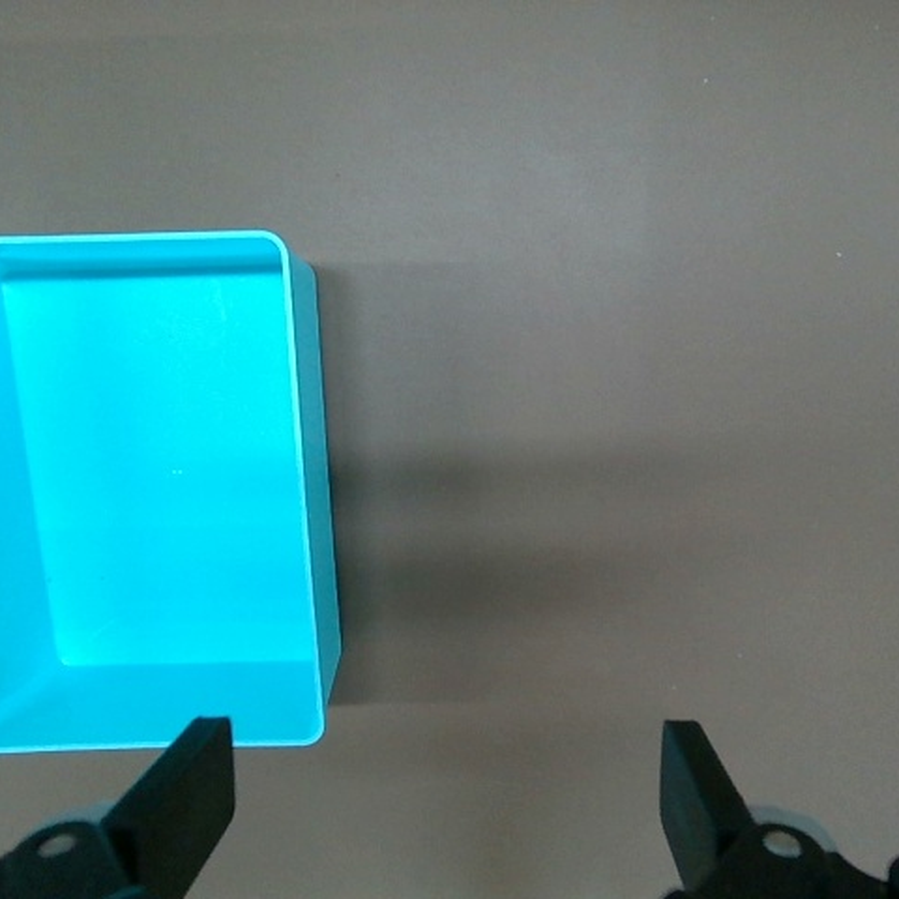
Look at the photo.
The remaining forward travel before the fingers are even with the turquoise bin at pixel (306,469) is 11.0 in.
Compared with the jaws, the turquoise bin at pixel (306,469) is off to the left.
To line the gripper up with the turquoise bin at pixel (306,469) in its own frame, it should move 4.2 in to the left and 1.2 in up.
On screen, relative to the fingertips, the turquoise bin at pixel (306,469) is higher.
